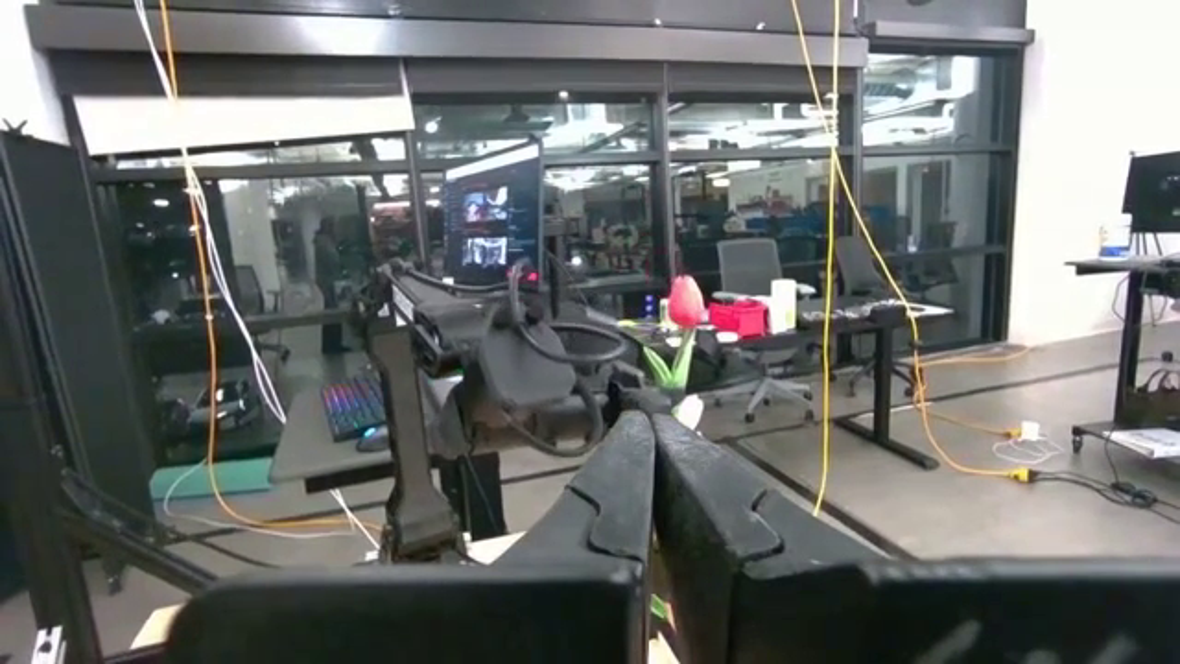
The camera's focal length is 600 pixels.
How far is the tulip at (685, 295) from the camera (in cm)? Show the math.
Real span ≈ 4.7 cm
Endpoints: (685, 277), (685, 327)
Span in the image = 327 - 277 = 50 px
Depth = focal length × real span / span in the image = 600 × 4.7 / 50 = 56.4 cm
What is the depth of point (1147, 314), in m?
3.074
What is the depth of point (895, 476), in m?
2.959
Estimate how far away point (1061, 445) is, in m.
3.178
